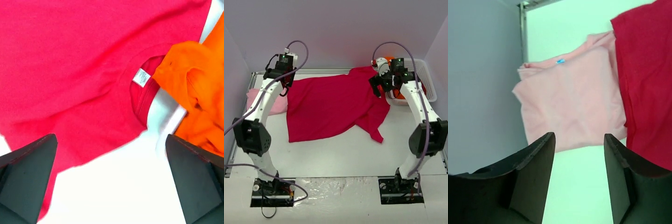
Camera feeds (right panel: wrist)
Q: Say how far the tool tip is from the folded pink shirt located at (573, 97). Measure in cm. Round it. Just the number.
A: 24
